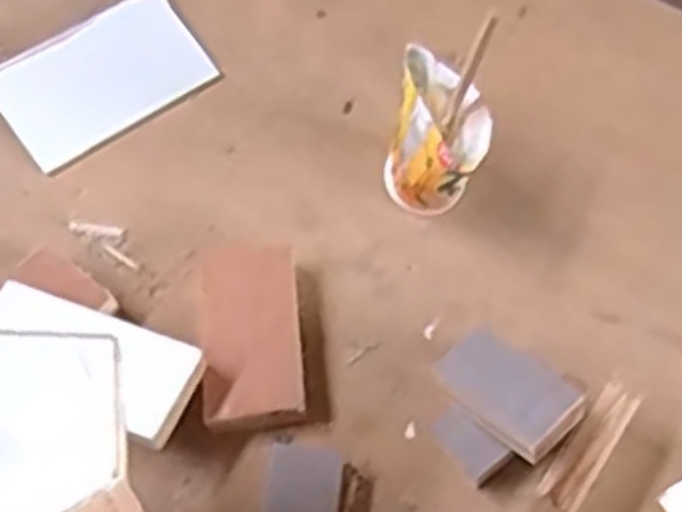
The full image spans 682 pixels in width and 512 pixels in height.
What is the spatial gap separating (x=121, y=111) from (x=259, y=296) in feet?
0.43

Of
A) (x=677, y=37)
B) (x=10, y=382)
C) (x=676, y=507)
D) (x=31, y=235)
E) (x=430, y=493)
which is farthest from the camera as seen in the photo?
(x=677, y=37)

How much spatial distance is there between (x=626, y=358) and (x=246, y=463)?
180 mm

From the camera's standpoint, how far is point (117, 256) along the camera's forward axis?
504 millimetres

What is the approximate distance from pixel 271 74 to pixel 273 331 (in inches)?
6.02

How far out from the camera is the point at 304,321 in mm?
489

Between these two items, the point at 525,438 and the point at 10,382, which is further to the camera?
the point at 525,438

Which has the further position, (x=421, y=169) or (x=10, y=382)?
(x=421, y=169)

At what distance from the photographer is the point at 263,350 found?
46.2 cm

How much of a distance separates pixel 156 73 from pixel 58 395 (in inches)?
9.53

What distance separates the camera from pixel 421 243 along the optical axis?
50.6 cm

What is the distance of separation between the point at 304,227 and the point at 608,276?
0.15 metres

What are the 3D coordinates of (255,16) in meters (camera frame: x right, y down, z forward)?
(-0.045, -0.127, 0.563)

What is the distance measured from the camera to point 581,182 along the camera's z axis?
1.701 ft

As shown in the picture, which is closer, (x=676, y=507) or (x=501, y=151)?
(x=676, y=507)

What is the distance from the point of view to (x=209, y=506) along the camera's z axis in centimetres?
44.9

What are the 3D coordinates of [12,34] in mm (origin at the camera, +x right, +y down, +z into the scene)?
(-171, -115, 559)

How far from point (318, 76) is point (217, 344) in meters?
0.16

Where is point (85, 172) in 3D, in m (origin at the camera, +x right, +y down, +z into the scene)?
(-0.126, -0.041, 0.525)

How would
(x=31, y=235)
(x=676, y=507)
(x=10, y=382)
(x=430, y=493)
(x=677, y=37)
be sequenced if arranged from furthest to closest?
(x=677, y=37)
(x=31, y=235)
(x=430, y=493)
(x=676, y=507)
(x=10, y=382)

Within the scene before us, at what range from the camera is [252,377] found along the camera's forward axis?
45.8cm

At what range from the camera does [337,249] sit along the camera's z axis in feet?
1.66

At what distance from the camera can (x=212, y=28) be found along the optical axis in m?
0.56
